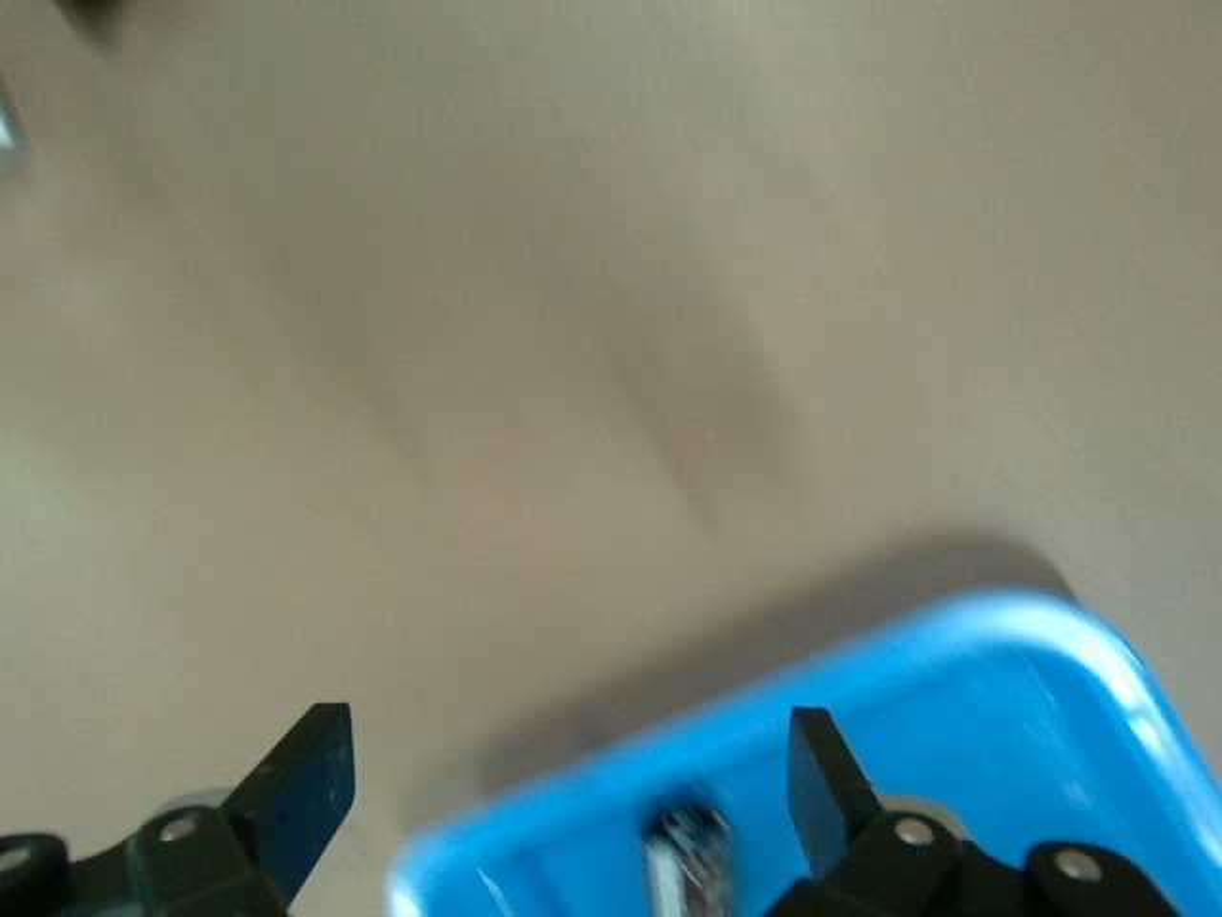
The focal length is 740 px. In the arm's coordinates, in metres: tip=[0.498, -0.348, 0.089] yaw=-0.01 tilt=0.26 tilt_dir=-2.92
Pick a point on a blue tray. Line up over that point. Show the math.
Blue tray: pixel (999, 705)
Going straight down, the gripper lands at: (656, 606)
Offset right in the image ≈ 0.109 m
Offset up in the image ≈ -0.024 m
Image right, in the arm's axes = (cos(yaw), sin(yaw)) = (cos(-0.01), sin(-0.01)) = (1.000, -0.010)
Image up, in the arm's axes = (-sin(yaw), cos(yaw)) = (0.010, 1.000)
Move = offset right × image right + offset up × image up = 0.109 × (1.000, -0.010) + (-0.024) × (0.010, 1.000) = (0.109, -0.025) m
New position = tip + move = (0.498, -0.348) + (0.109, -0.025) = (0.607, -0.373) m
Length of the move = √(0.109² + (-0.025)²) = 0.112 m
Lined up already (within 0.02 m)? 0.112 ≥ 0.02, so no
